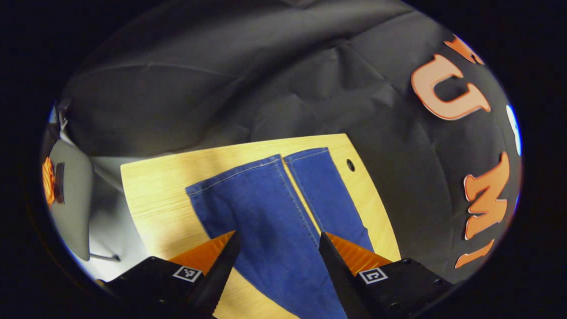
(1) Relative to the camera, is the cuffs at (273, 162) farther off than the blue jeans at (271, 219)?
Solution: yes
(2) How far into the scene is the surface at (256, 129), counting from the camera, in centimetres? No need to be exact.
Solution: 91 cm
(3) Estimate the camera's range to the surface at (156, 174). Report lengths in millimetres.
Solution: 193 mm
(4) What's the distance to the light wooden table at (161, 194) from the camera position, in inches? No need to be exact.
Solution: 7 in
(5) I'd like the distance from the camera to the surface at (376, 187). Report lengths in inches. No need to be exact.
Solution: 28 in
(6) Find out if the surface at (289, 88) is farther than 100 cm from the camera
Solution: no
